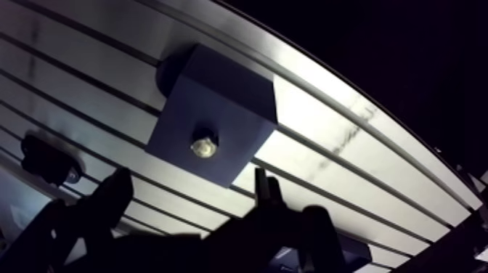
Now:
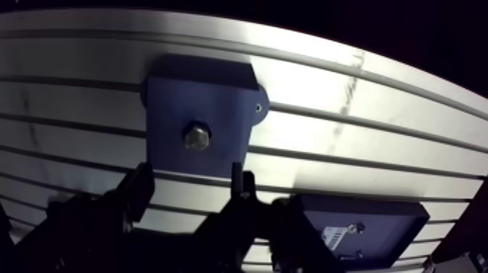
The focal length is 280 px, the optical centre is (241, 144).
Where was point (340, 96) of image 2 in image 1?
[338, 138]
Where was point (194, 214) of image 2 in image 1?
[167, 191]
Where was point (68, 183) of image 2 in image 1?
[52, 124]
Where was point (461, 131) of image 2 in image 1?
[428, 200]
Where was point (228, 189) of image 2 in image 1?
[205, 179]
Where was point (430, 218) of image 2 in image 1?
[372, 261]
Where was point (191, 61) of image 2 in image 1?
[220, 63]
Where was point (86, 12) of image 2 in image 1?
out of view
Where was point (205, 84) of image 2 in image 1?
[231, 102]
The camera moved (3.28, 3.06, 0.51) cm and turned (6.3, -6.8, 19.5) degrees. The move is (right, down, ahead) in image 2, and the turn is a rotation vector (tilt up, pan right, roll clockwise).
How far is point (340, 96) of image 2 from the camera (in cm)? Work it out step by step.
Same point in image 1: (338, 138)
Lens distortion: too large to triangulate
Depth ≈ 25.7 cm
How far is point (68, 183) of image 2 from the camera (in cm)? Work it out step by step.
Same point in image 1: (52, 124)
Lens distortion: too large to triangulate
Depth ≈ 30.1 cm
